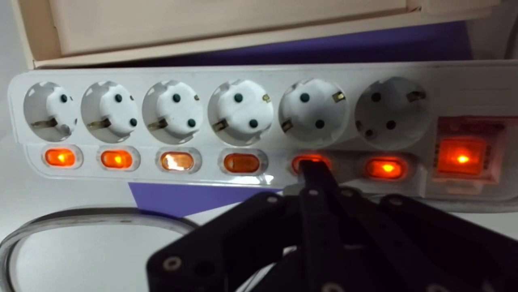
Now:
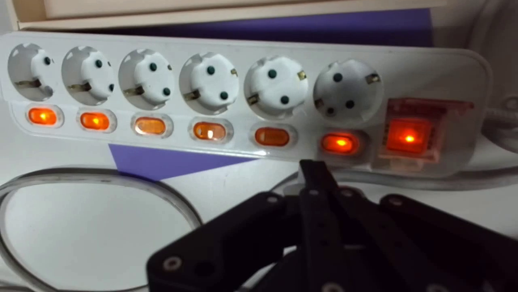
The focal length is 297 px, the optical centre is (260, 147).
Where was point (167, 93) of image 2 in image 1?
[192, 124]
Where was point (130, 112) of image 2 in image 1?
[154, 148]
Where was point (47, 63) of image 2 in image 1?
[64, 101]
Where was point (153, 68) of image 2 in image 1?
[176, 99]
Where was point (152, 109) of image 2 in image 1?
[179, 143]
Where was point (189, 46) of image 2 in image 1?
[218, 73]
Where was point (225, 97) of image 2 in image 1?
[254, 125]
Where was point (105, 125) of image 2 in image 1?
[128, 162]
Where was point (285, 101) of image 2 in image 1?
[320, 126]
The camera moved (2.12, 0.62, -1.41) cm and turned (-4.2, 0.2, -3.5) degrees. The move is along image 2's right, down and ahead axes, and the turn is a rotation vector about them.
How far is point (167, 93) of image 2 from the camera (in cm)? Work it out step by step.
Match in image 1: (192, 124)
Lens distortion: small
With the camera's turn undone = (192, 124) rotated by (4.2, -0.2, 3.5) degrees = (193, 98)
Parallax in x = 193 - 167 = 26 px
Pixels from centre = 193 - 260 = -67 px
Depth = (focal length * move right - pixels from centre * move ahead) / parallax = (297 * 2.12 - (-67) * (-1.41)) / 26 = (629.64 - 94.47) / 26 = 535.17 / 26 = 20.6 cm
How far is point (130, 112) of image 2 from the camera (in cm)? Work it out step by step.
Match in image 1: (154, 148)
Lens distortion: small
With the camera's turn undone = (154, 148) rotated by (4.2, -0.2, 3.5) degrees = (153, 120)
Parallax in x = 153 - 130 = 23 px
Pixels from centre = 153 - 260 = -107 px
Depth = (focal length * move right - pixels from centre * move ahead) / parallax = (297 * 2.12 - (-107) * (-1.41)) / 23 = (629.64 - 150.87) / 23 = 478.77 / 23 = 20.8 cm
